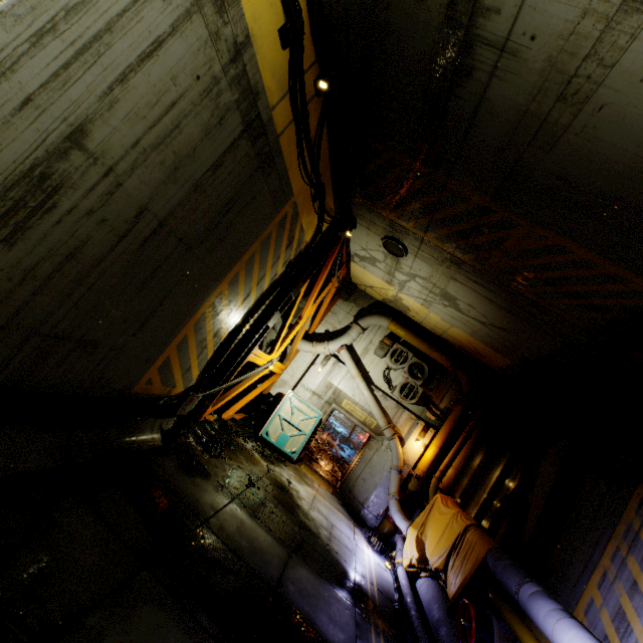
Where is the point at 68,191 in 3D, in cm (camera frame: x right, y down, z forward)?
(-222, -115, 283)

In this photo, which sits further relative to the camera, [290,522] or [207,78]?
[290,522]

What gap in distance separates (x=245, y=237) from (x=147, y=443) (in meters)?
4.34

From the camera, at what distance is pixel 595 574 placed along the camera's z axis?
5.71 meters

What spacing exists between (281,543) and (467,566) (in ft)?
13.3

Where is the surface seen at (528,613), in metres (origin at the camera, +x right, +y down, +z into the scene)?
(3.20, 4.50, 4.96)

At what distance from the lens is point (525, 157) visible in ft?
14.9

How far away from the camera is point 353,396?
12.5 m

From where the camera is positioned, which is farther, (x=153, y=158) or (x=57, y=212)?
(x=153, y=158)

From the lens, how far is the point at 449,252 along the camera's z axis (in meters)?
7.60

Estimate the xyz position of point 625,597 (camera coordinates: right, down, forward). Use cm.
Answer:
(479, 434, 506)

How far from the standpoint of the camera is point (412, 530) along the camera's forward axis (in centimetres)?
938

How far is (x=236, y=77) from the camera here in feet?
11.7

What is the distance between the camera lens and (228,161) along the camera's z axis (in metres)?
4.16

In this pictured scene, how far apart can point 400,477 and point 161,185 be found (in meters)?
11.3

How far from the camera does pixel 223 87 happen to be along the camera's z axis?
11.5 feet

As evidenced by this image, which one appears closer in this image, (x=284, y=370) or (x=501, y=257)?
(x=501, y=257)

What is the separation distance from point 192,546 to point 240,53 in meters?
6.23

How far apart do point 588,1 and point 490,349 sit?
9173 millimetres

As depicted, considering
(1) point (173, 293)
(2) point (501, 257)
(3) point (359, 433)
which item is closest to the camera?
(1) point (173, 293)

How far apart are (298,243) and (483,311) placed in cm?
547

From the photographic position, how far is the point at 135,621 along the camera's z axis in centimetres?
313

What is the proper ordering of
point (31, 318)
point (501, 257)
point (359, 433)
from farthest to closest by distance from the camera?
point (359, 433), point (501, 257), point (31, 318)
